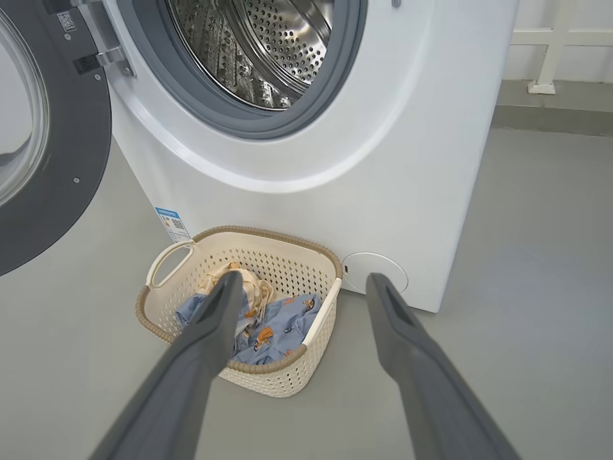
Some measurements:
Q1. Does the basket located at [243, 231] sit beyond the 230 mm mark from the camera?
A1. yes

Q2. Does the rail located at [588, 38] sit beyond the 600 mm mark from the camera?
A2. yes

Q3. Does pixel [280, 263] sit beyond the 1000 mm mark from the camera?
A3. no

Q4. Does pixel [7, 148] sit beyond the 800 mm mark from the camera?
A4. no

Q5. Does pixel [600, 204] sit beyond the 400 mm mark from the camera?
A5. yes

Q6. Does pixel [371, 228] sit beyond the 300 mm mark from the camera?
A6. yes

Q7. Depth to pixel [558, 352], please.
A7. 457 mm

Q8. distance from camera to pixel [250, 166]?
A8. 478 mm

